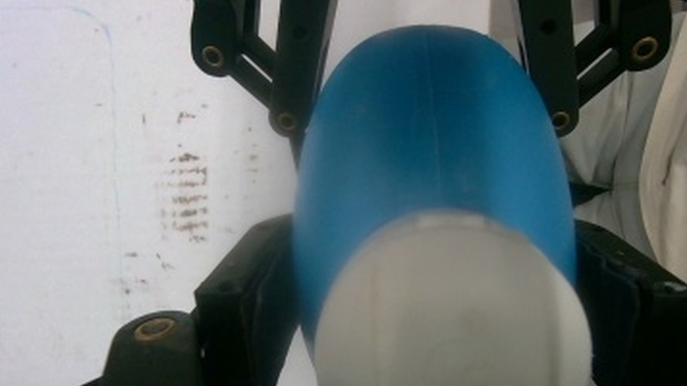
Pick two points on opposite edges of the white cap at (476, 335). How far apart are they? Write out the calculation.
Actual size ~ 3.7 cm
Edges: (317, 335), (587, 335)
Size in pixels = 587 - 317 = 270 px
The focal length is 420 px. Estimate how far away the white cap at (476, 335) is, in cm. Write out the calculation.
Distance from the camera = focal length * actual size / size in pixels = 420 * 3.7 / 270 = 5.8 cm
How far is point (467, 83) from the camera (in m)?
0.071
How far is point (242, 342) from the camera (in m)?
0.070
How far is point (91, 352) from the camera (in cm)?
35.9
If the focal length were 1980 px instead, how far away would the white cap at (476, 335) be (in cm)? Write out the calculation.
Distance from the camera = focal length * actual size / size in pixels = 1980 * 3.7 / 270 = 27.1 cm
